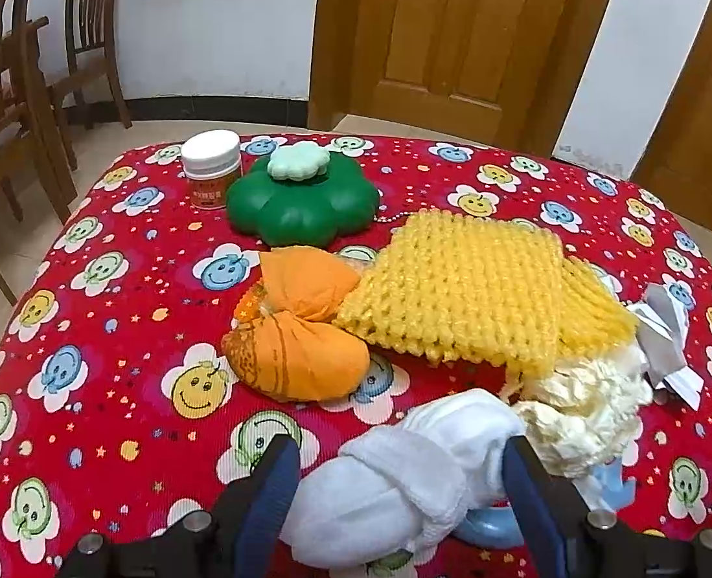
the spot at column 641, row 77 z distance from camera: 100.7 cm
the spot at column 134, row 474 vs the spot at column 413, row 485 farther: the spot at column 134, row 474
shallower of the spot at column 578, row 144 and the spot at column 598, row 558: the spot at column 598, row 558
